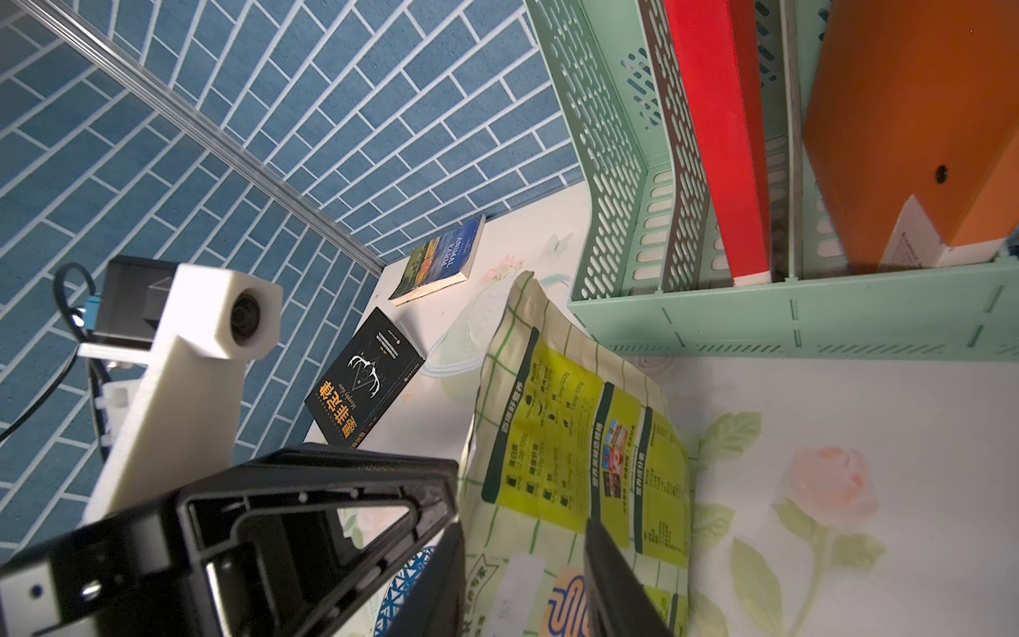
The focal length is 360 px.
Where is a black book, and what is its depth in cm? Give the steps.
Pixel: (369, 375)
Endpoints: (323, 433), (401, 332)
Span in the image = √((401 - 323)² + (433 - 332)²) = 128 px
True span ≈ 21.0 cm
Distance from the camera = focal length · true span / span in the image = 360 · 21.0 / 128 = 59.1 cm
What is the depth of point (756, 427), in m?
0.278
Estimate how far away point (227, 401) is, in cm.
15.2
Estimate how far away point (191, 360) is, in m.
0.133
